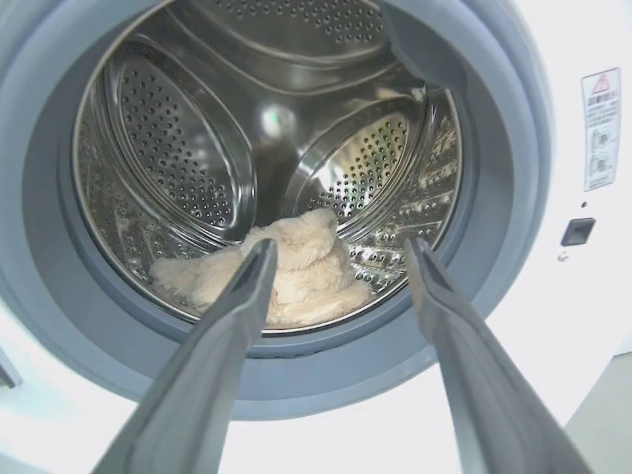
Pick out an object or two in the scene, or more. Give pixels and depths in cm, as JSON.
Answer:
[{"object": "grey porthole gasket", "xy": [501, 197], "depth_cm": 21.1}]

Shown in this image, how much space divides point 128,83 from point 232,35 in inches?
6.68

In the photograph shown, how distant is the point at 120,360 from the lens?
0.233 m

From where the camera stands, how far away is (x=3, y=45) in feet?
0.435

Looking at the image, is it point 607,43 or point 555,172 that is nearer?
point 607,43

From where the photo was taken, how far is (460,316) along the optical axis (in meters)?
0.073

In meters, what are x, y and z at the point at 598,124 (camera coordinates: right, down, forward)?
(0.175, -0.070, 0.179)

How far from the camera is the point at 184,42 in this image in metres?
0.480

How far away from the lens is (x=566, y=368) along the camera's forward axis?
0.283 meters

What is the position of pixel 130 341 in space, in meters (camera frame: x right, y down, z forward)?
(-0.140, 0.079, 0.255)

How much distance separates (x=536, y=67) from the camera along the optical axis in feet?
0.524

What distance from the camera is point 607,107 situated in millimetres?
174

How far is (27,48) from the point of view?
0.133m

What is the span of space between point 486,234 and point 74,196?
0.308m

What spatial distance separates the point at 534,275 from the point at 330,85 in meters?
0.414

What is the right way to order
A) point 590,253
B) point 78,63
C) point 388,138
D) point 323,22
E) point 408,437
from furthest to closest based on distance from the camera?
point 388,138, point 323,22, point 408,437, point 590,253, point 78,63

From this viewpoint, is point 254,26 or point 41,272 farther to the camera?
point 254,26

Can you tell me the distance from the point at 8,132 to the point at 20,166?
1.6 centimetres
